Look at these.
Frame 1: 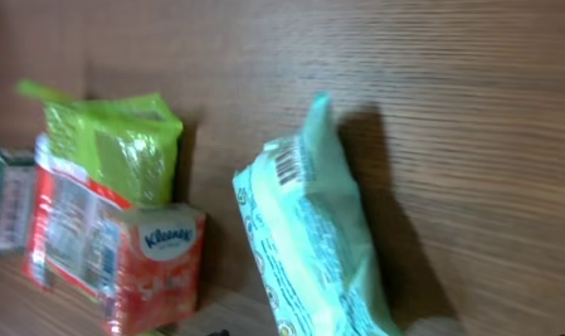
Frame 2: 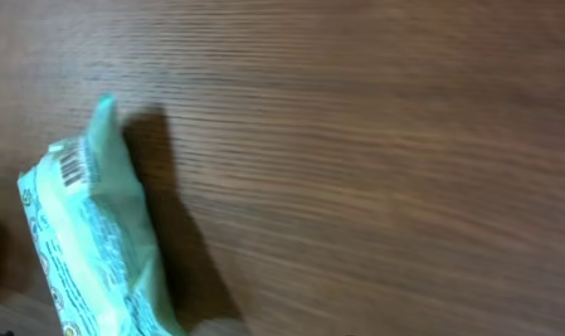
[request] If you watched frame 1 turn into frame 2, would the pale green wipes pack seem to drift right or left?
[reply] Left
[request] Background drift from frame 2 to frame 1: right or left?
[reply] Right
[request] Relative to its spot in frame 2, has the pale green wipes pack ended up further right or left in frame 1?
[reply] Right
